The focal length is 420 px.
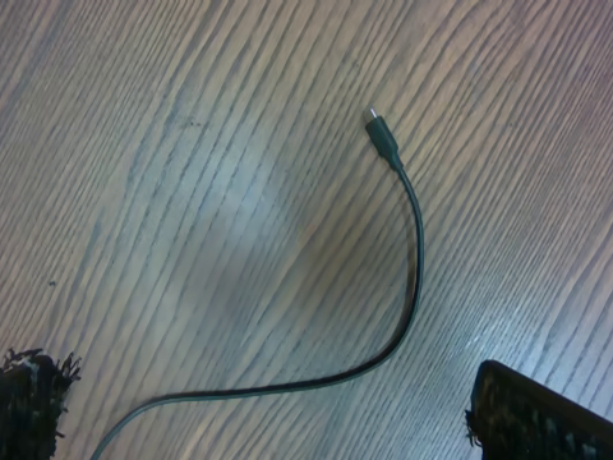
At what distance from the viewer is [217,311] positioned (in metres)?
0.263

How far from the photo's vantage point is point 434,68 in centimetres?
26.7

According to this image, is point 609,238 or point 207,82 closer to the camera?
point 207,82

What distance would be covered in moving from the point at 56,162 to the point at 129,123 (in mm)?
54

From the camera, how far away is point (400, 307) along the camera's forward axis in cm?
27.1

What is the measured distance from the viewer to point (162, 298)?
26.1 centimetres

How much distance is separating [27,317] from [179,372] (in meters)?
0.106

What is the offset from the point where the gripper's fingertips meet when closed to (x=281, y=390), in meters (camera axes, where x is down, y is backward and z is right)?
(0.069, -0.173, -0.009)

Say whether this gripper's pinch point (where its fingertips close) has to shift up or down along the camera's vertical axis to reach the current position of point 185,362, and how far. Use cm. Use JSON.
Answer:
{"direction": "down", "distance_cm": 5.1}

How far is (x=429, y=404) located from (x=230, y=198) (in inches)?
7.28

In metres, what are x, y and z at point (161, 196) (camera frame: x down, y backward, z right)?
(-0.022, -0.258, -0.093)

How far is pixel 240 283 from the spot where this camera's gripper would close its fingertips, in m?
0.173

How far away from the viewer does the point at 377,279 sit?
0.883 feet

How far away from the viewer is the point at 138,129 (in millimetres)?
256

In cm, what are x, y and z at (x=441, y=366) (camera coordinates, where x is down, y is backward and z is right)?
(8.8, -27.4, 8.6)

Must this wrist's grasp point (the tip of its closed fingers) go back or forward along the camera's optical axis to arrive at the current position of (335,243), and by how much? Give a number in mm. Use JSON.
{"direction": "forward", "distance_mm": 172}

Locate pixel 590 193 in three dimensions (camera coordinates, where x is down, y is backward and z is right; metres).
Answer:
(-0.023, -0.276, 0.180)

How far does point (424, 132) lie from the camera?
26.8 cm

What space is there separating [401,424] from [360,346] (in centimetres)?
5.8

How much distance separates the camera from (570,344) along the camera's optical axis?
27.9 centimetres

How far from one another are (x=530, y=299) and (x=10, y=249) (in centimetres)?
33.7

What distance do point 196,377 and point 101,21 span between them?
237mm

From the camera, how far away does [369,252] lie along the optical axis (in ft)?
0.880
